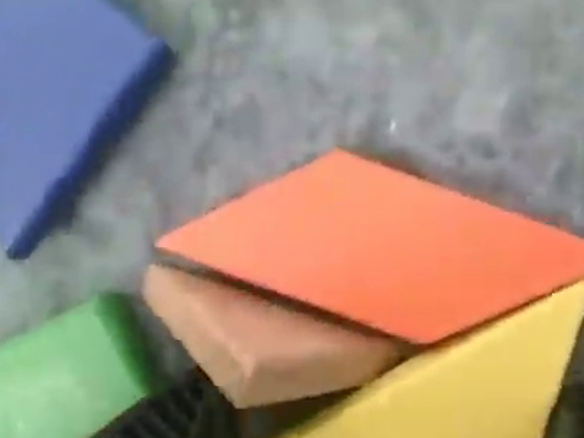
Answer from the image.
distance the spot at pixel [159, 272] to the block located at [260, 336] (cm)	2.4
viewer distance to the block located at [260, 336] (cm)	10.0
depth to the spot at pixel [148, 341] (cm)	12.1
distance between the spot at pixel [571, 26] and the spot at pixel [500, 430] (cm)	6.7
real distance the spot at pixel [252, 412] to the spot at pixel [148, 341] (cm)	2.4
